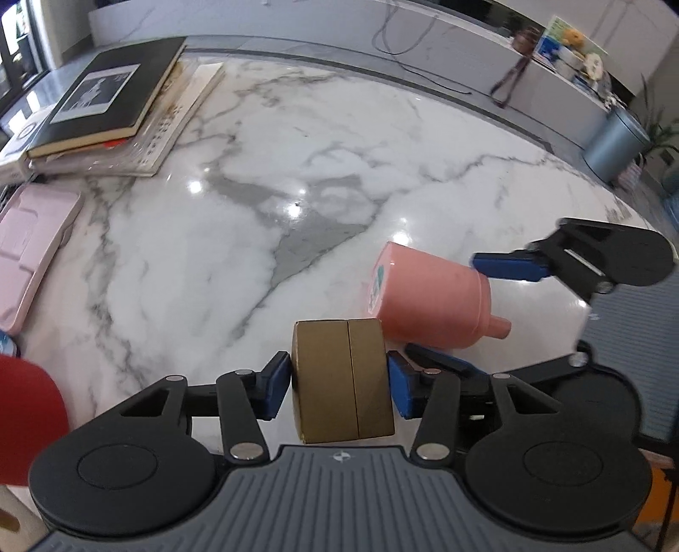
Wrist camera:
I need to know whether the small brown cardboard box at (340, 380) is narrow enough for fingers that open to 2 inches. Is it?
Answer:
yes
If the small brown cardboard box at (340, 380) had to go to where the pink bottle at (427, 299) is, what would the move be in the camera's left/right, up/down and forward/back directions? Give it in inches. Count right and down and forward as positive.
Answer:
(1.9, -1.2, 1.8)
